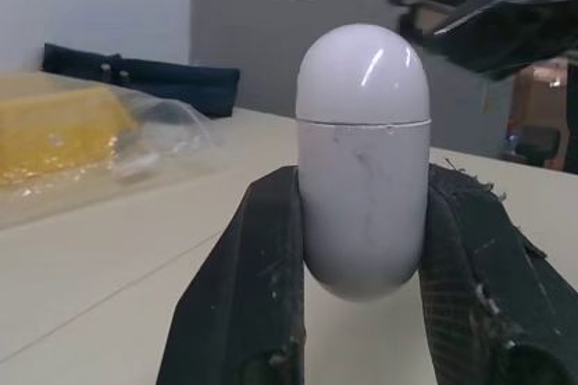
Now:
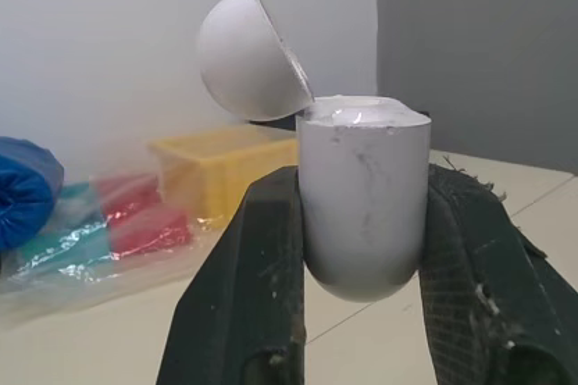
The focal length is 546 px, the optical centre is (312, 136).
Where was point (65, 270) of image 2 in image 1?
out of view
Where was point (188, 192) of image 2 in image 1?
out of view
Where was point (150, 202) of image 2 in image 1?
out of view
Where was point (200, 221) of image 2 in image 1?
out of view
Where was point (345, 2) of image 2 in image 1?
out of view
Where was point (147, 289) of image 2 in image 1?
out of view
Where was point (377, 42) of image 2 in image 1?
out of view
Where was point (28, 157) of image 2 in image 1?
out of view
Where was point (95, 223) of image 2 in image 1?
out of view
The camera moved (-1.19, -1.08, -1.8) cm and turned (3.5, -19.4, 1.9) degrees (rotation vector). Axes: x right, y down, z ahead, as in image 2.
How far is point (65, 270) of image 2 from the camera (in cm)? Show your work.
Match in image 1: out of view, so can't triangulate
Depth by eye ≈ 43.8 cm
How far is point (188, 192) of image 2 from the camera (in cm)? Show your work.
Match in image 1: out of view, so can't triangulate
Depth by eye ≈ 55.2 cm
